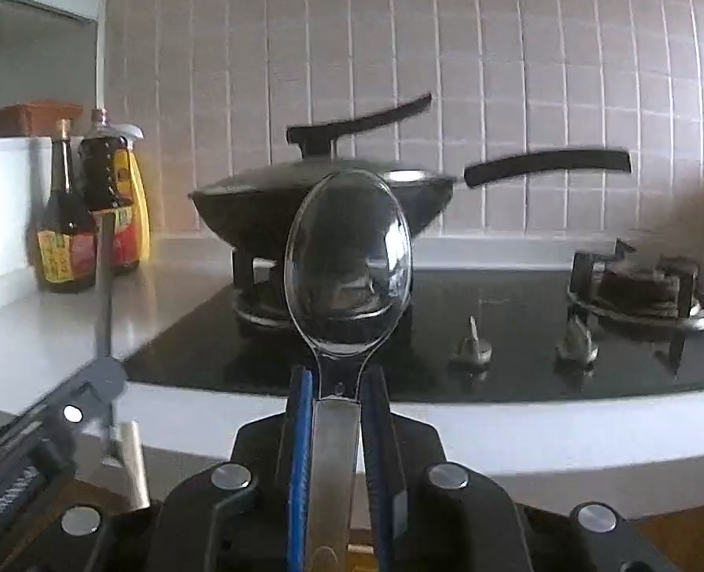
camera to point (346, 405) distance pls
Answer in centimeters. approximately 12.0 cm
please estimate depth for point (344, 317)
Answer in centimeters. approximately 11.8 cm
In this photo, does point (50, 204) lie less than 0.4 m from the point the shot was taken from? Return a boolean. false
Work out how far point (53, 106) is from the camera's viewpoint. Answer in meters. approximately 0.714 m
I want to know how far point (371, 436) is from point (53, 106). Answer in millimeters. approximately 897 mm
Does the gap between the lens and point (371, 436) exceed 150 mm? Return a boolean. false
